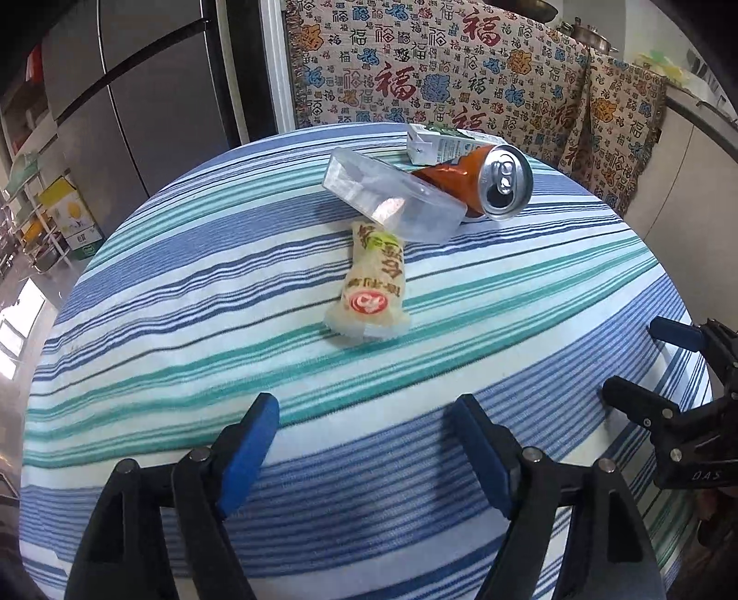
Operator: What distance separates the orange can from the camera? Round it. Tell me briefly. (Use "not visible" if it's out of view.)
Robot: Depth: 16 cm.
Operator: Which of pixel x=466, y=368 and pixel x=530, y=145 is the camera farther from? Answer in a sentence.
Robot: The farther one is pixel x=530, y=145.
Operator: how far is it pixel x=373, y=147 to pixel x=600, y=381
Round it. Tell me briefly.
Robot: Roughly 33 cm.
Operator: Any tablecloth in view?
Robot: Yes.
